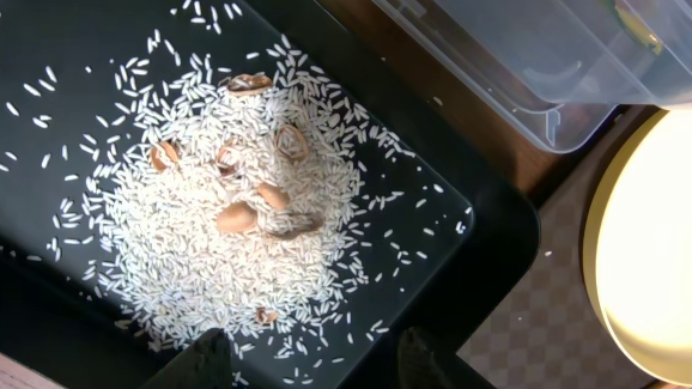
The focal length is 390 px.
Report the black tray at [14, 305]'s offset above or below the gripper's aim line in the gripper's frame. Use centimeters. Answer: Move 4.1 centimeters down.
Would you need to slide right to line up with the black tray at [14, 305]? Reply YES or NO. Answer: NO.
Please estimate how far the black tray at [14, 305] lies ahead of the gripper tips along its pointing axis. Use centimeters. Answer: About 6.4 centimeters, forward only.
